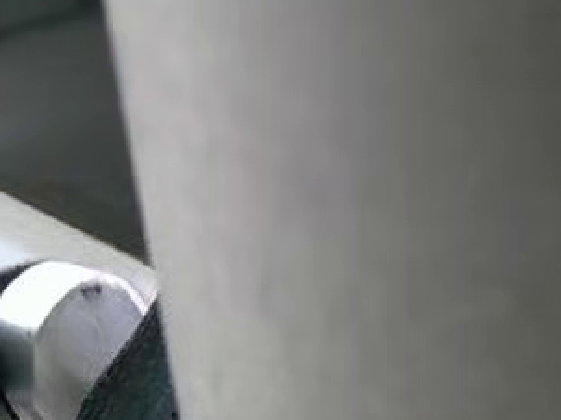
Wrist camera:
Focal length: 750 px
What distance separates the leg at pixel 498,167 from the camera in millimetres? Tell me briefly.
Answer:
45 mm.
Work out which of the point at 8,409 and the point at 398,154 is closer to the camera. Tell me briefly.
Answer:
Going with the point at 398,154.
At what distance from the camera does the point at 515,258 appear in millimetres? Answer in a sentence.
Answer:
It's about 47 mm away.
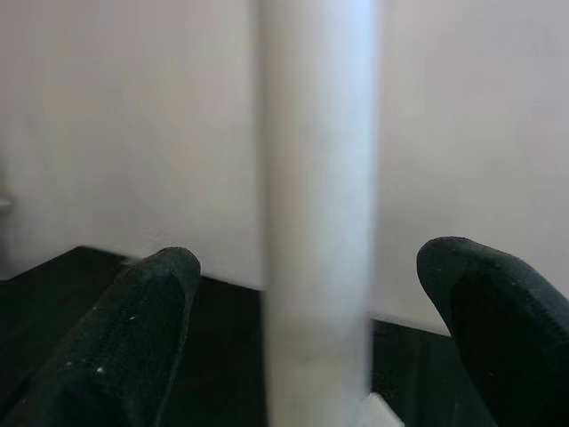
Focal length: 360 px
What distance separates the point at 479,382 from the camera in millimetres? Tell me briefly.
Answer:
77 mm.
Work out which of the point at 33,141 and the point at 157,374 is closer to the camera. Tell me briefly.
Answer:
Going with the point at 157,374.
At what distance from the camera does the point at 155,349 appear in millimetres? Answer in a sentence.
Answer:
It's about 70 mm away.
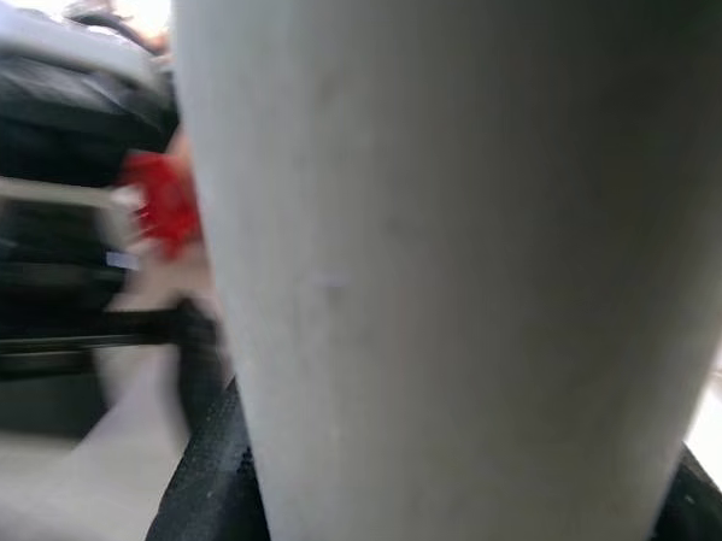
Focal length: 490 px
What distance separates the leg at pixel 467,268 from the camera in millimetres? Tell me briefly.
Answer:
46 mm.
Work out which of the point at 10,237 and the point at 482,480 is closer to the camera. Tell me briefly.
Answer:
Going with the point at 482,480.
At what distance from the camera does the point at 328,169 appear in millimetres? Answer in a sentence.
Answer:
It's about 45 mm away.
